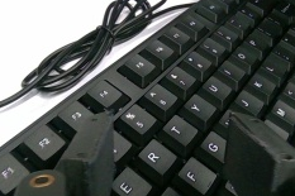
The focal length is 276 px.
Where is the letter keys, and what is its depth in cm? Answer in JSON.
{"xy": [156, 158], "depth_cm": 12.5}
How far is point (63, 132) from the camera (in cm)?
12.9
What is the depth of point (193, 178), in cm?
12.2
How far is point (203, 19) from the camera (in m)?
0.195
